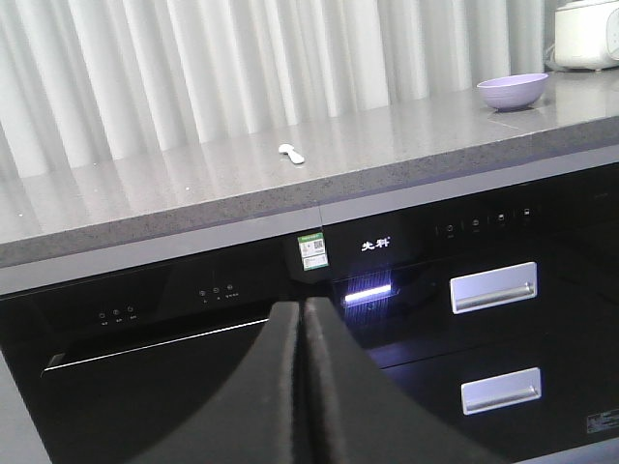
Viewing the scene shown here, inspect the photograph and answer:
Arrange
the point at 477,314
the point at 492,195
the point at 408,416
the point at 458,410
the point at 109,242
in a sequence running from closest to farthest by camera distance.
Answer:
the point at 408,416
the point at 109,242
the point at 492,195
the point at 477,314
the point at 458,410

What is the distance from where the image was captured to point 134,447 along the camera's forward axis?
36.31 inches

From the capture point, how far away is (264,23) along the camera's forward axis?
4.442 feet

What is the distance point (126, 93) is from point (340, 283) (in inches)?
36.26

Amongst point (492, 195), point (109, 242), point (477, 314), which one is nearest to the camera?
point (109, 242)

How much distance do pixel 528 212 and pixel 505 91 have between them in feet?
0.85

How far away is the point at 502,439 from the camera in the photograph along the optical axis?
1.04m

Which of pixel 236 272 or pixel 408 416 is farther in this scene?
pixel 236 272

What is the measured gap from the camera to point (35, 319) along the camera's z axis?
837 mm

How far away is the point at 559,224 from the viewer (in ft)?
2.92

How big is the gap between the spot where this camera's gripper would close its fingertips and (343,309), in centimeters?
77.6

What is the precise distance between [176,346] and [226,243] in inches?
8.32

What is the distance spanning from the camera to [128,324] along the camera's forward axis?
33.00 inches

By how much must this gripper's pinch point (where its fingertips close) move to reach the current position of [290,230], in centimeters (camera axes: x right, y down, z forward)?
(-1.3, 0.0, 69.8)

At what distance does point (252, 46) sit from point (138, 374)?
3.052ft

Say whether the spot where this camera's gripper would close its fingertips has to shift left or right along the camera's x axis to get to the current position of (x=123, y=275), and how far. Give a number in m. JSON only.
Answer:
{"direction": "left", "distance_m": 0.292}

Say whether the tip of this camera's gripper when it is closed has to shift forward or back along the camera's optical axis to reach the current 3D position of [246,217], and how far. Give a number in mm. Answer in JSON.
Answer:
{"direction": "forward", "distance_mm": 681}

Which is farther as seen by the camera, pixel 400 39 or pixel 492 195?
pixel 400 39

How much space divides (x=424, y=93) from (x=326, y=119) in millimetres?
305

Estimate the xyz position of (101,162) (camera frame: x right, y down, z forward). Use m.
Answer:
(-0.569, -0.146, 1.399)

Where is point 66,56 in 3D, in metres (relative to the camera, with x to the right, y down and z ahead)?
(-0.650, -0.441, 1.361)

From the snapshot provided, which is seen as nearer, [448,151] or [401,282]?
[448,151]

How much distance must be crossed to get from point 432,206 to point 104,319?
60.3 cm

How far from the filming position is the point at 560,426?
1049 millimetres

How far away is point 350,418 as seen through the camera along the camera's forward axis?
70 millimetres

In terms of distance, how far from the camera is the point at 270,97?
4.710 feet

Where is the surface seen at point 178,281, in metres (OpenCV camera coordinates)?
(-0.204, 0.118, 0.824)
